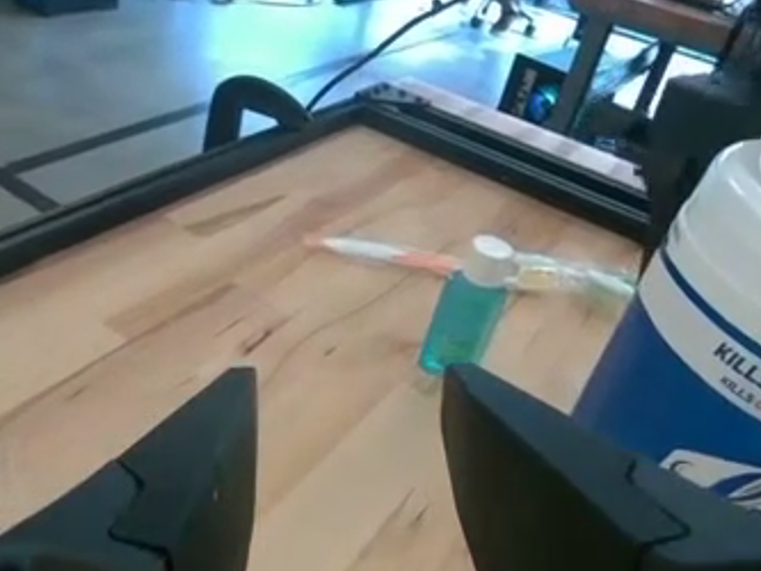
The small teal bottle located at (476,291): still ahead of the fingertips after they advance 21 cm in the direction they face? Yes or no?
Yes.
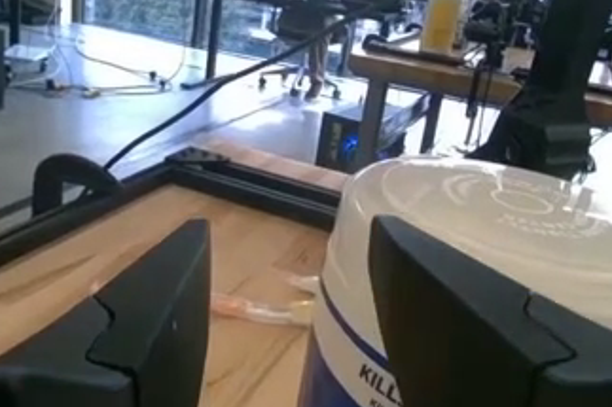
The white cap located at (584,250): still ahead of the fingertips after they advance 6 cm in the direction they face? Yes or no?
No.
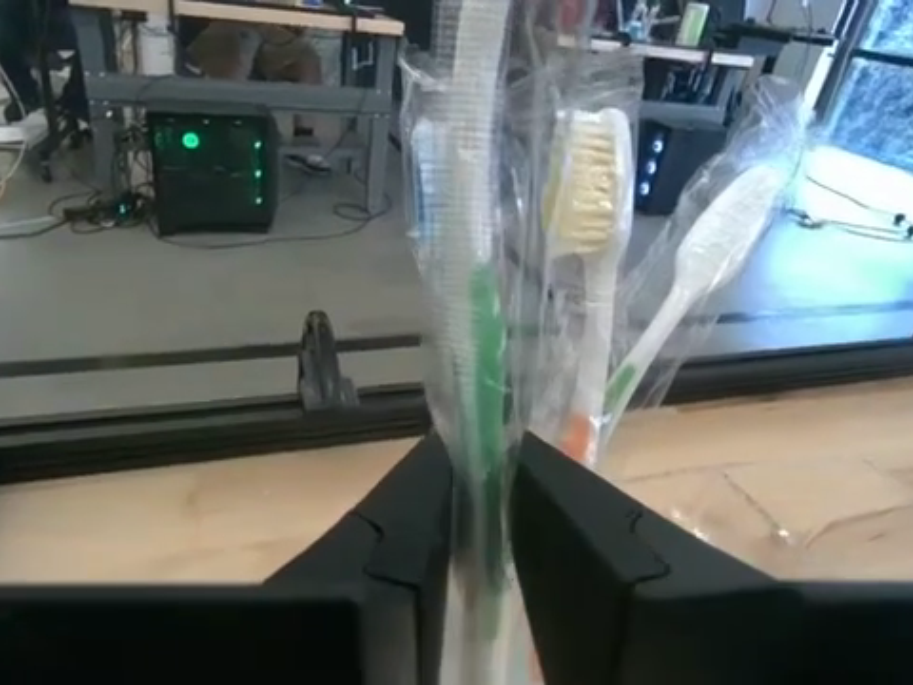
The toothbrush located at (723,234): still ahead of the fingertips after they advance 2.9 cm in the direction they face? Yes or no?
Yes.
